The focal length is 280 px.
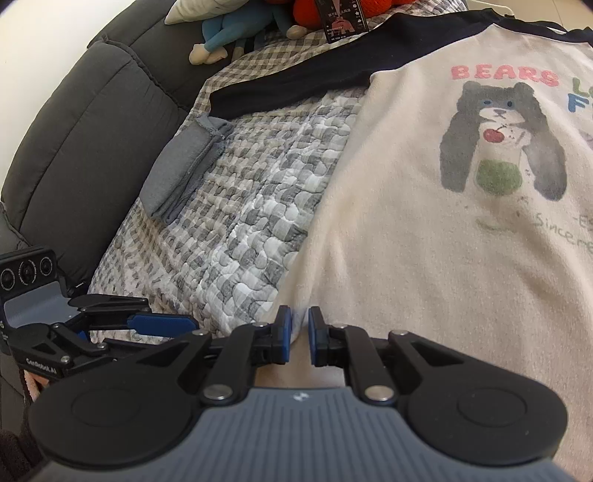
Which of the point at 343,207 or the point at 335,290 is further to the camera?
the point at 343,207

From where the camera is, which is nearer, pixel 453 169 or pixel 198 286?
pixel 453 169

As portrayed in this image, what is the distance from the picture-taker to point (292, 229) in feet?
0.720

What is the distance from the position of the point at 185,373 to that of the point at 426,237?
0.476ft

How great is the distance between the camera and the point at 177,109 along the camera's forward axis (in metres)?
0.611

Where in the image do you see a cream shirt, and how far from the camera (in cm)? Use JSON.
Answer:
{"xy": [407, 230], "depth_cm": 16.3}

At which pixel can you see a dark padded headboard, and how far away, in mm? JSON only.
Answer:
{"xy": [92, 129], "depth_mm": 486}

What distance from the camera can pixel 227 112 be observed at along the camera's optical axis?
458mm

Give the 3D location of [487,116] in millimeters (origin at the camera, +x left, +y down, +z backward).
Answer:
(-144, -99, -157)

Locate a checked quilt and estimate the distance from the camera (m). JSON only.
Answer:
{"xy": [259, 207], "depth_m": 0.260}

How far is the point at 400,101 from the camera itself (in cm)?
20.8

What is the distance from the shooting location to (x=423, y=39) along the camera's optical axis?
8.82 inches

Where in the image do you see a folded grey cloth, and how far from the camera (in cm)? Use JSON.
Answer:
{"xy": [182, 174], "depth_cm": 37.1}

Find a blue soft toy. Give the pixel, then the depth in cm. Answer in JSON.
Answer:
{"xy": [230, 33], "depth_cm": 47.5}

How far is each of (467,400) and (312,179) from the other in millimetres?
211

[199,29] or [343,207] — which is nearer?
[343,207]

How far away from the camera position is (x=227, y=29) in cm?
47.0

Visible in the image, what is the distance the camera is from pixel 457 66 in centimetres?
19.3

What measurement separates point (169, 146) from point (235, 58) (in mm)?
349

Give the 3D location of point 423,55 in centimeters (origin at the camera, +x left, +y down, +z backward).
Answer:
(-13.3, -20.2, -21.8)

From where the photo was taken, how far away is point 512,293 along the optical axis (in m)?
0.109

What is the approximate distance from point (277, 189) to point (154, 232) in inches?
11.42
